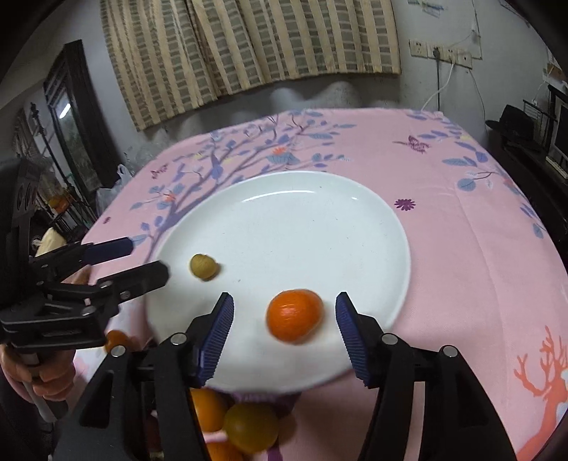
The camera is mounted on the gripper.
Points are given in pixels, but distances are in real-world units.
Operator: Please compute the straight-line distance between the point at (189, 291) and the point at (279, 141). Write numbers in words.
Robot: Thirty-five centimetres.
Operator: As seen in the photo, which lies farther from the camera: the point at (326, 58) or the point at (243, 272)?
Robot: The point at (326, 58).
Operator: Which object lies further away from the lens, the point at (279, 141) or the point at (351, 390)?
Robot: The point at (279, 141).
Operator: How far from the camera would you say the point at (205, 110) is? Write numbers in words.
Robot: Ninety-five centimetres.
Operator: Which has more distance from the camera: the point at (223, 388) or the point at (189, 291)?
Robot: The point at (189, 291).
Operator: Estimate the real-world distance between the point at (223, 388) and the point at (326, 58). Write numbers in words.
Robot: One hundred five centimetres.
